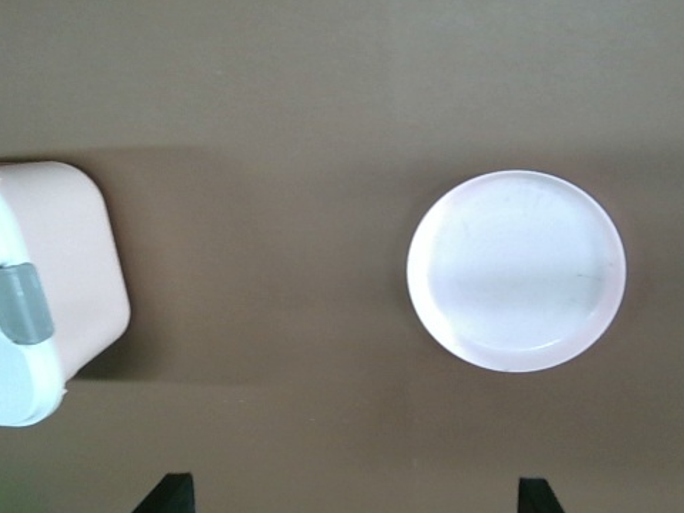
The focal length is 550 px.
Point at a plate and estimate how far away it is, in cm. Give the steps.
Location: (516, 258)
Endpoints: (406, 270), (624, 270)
Span in pixels = 624 − 406 = 218 px
Real span ≈ 18.7 cm
Depth = focal length × real span / span in pixels = 550 × 18.7 / 218 = 47.2 cm
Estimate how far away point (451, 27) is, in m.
0.436
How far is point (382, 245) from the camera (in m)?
0.513
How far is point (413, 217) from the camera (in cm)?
49.6
